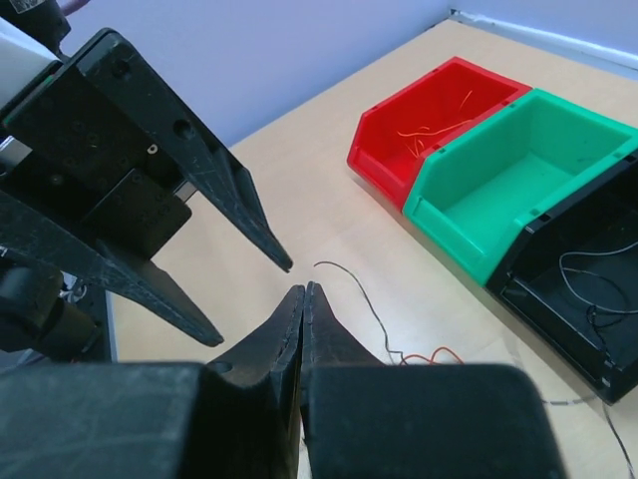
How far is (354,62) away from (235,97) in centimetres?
23.1

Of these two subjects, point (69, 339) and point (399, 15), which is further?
point (399, 15)

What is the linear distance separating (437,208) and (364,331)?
156 mm

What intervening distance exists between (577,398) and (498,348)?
64 mm

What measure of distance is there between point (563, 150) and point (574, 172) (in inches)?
1.02

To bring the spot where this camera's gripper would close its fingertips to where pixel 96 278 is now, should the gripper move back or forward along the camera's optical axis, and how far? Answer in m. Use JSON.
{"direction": "forward", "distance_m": 0.028}

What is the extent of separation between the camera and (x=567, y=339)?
28.4 cm

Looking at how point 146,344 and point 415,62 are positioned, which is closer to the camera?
point 146,344

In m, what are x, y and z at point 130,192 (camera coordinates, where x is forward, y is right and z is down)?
(0.195, -0.095, -0.025)

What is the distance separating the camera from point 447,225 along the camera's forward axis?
37.2 centimetres

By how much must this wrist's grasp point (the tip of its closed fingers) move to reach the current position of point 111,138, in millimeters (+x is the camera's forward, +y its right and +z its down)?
(29, -91, -67)

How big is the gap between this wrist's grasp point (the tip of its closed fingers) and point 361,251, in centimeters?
29.8

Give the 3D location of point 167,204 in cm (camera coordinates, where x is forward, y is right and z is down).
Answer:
(21.4, -8.4, -2.1)

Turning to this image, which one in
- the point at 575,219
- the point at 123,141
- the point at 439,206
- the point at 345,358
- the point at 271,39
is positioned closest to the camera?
the point at 345,358

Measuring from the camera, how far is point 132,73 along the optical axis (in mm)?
164

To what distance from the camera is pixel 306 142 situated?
607mm

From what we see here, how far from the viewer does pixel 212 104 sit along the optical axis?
2.196ft

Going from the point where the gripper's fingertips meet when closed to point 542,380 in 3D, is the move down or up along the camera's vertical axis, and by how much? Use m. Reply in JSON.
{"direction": "down", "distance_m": 0.089}

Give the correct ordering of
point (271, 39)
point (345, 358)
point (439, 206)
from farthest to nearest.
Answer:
1. point (271, 39)
2. point (439, 206)
3. point (345, 358)

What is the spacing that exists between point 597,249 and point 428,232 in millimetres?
150

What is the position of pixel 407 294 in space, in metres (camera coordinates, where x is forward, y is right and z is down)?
(0.391, 0.085, 0.052)

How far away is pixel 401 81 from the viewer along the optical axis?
2.056ft

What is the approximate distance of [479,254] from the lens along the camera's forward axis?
34.5 centimetres

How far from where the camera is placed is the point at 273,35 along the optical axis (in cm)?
64.3

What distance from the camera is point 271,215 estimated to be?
0.53 m

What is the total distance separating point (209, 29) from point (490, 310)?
56.3cm

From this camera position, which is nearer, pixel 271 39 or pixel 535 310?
pixel 535 310
